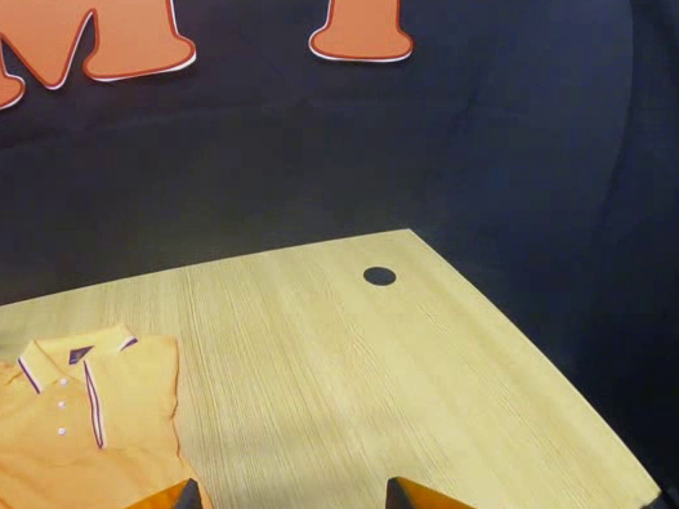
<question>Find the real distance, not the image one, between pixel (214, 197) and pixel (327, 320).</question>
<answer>27.7 centimetres</answer>
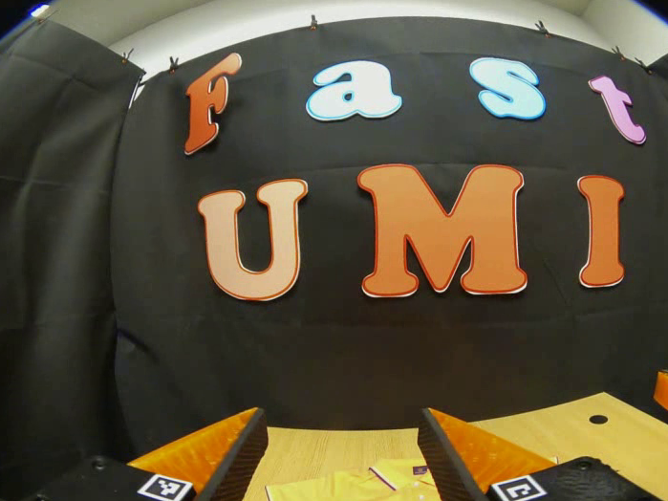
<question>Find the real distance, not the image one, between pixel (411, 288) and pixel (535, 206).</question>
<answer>38.9 centimetres</answer>
